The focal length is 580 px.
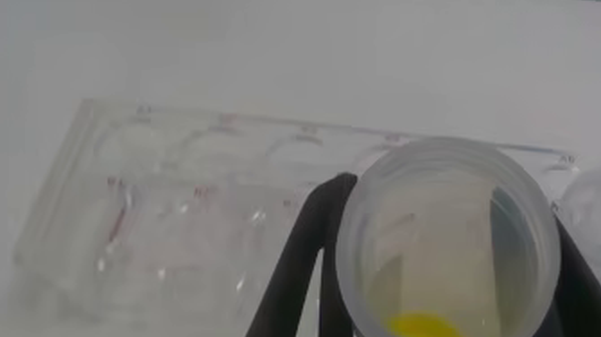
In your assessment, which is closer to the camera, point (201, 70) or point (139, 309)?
point (139, 309)

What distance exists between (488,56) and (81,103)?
0.828ft

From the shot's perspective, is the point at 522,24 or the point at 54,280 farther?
the point at 522,24

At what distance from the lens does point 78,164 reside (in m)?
0.352

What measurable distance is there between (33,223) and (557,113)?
0.302 m

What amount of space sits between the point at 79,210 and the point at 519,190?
0.937 feet

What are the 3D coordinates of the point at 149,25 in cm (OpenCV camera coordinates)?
(-9.7, -9.2, 40.8)

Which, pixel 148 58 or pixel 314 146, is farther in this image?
pixel 148 58

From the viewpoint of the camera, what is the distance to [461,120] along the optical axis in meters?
0.340

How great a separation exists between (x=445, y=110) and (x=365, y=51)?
0.069 m

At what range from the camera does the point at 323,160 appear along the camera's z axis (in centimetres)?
32.9

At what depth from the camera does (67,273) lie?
0.313 metres

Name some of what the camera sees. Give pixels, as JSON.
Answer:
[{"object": "clear tube rack", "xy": [165, 239]}]

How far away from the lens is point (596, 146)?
31.8cm

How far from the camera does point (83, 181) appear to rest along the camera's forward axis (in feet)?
1.131

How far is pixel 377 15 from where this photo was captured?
1.294 ft

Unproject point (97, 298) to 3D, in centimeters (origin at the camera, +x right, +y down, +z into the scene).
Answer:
(-10.1, 6.6, 30.3)

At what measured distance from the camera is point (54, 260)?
1.045ft
